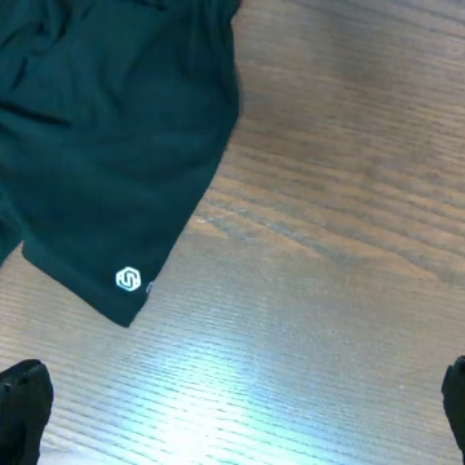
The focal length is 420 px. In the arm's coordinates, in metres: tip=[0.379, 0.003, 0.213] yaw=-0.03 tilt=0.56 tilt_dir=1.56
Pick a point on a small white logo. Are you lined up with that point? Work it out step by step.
Small white logo: at (129, 279)
Going straight down, the gripper lands at: (250, 307)
Error right in the image ≈ -0.090 m
Error up in the image ≈ 0.019 m
Image right, in the arm's axes = (cos(yaw), sin(yaw)) = (cos(-0.03), sin(-0.03)) = (1.000, -0.030)
Image up, in the arm's axes = (-sin(yaw), cos(yaw)) = (0.030, 1.000)
Move = error right · image right + error up · image up = -0.090 · (1.000, -0.030) + 0.019 · (0.030, 1.000) = (-0.089, 0.022) m
New position = tip + move = (0.379, 0.003) + (-0.089, 0.022) = (0.290, 0.025) m
Length of the move = √((-0.089)² + 0.022²) = 0.092 m
Lined up (within 0.02 m)? 0.092 ≥ 0.02, so no
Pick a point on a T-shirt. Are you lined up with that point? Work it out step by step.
T-shirt: at (34, 114)
Going straight down, the gripper lands at: (250, 307)
Error right in the image ≈ -0.167 m
Error up in the image ≈ 0.145 m
Image right, in the arm's axes = (cos(yaw), sin(yaw)) = (cos(-0.03), sin(-0.03)) = (1.000, -0.030)
Image up, in the arm's axes = (-sin(yaw), cos(yaw)) = (0.030, 1.000)
Move = error right · image right + error up · image up = -0.167 · (1.000, -0.030) + 0.145 · (0.030, 1.000) = (-0.163, 0.150) m
New position = tip + move = (0.379, 0.003) + (-0.163, 0.150) = (0.216, 0.153) m
Length of the move = √((-0.163)² + 0.150²) = 0.222 m
Lined up (within 0.02 m)? 0.222 ≥ 0.02, so no
